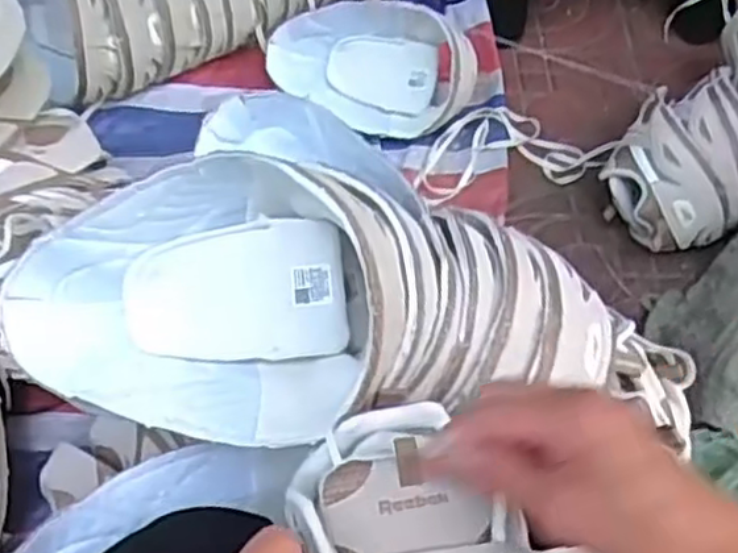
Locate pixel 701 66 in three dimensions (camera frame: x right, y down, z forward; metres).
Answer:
(0.430, -0.271, 1.124)

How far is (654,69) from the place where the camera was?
1148 millimetres

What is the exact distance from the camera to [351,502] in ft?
1.383

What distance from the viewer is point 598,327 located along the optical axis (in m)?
0.589

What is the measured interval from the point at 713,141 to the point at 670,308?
18.1 centimetres

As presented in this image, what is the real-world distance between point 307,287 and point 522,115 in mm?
632

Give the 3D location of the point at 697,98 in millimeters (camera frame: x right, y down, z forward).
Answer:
(349, -189, 923)

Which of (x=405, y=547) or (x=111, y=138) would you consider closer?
(x=405, y=547)

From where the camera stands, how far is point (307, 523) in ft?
1.378

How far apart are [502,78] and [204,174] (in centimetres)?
67.6

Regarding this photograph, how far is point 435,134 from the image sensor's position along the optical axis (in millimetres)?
1034

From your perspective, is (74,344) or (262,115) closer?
(74,344)

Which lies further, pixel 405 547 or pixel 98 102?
pixel 98 102

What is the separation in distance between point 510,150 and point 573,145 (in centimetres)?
8.4

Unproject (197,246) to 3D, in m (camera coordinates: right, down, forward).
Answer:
(-0.107, -0.018, 0.537)

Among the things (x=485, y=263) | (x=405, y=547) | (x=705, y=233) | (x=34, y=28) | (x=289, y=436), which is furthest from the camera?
(x=34, y=28)

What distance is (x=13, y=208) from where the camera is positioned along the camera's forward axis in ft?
2.504

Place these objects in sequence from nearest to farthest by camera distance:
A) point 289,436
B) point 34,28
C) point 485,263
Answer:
1. point 289,436
2. point 485,263
3. point 34,28

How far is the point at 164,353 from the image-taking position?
0.538 metres

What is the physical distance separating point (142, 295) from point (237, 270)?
0.197ft

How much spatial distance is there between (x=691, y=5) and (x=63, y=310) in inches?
37.06

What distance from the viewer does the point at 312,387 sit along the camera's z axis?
532 mm

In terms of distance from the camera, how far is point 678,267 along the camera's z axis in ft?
3.225
